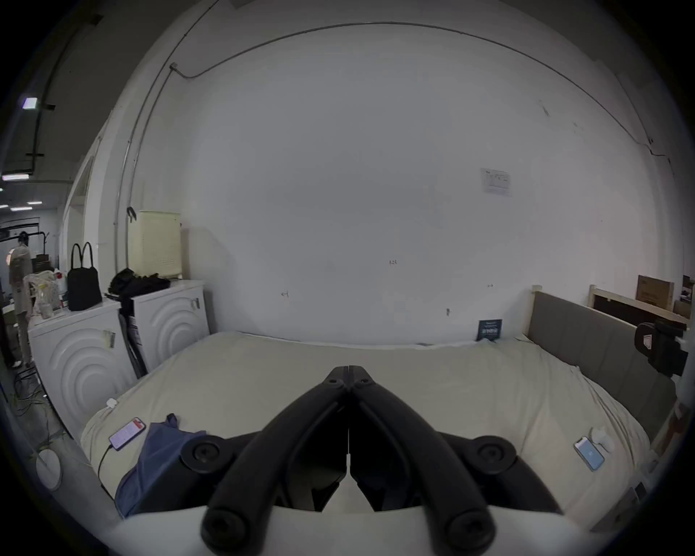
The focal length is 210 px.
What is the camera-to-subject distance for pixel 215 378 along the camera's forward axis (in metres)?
0.70

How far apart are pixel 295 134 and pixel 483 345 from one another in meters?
1.75

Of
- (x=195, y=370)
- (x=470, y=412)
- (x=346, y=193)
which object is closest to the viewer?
(x=470, y=412)

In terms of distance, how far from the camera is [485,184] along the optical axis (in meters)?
1.02

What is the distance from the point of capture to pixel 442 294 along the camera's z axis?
1.14 metres

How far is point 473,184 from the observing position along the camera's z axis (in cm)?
102.9

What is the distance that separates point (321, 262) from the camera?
45.93 inches

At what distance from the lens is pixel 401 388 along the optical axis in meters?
0.73

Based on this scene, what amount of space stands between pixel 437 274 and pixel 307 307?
79.5cm

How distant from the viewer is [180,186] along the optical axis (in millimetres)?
1163

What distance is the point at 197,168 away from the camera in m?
1.14

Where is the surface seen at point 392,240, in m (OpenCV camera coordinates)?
(0.250, -0.214, 1.119)

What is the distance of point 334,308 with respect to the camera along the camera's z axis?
3.919 ft

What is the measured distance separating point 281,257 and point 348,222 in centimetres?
44.8

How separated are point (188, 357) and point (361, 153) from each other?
1477mm

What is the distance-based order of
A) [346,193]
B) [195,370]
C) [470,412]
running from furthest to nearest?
[346,193], [195,370], [470,412]

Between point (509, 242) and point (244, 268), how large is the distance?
1718 mm

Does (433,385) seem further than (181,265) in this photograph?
No

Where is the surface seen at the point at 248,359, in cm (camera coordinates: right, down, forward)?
(-49.2, 40.0, 90.1)

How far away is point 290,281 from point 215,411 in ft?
2.69

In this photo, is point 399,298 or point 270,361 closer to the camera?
point 270,361

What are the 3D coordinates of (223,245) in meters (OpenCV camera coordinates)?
(-0.827, -0.225, 1.206)
